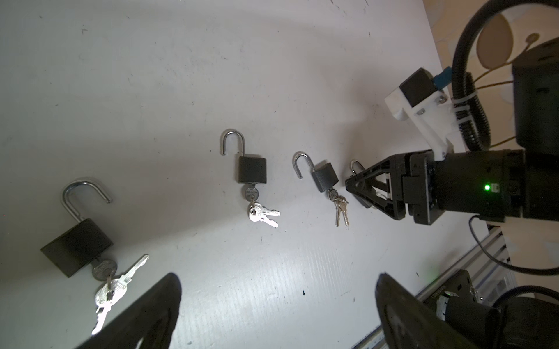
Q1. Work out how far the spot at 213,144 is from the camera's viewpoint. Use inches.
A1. 8.6 in.

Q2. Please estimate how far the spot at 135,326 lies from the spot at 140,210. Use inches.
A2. 5.5 in.

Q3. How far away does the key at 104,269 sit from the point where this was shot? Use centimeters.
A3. 16.1 cm.

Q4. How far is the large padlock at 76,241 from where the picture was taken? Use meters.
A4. 0.152 m.

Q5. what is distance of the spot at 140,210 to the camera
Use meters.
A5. 0.181 m.

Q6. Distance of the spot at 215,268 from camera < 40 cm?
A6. Yes.

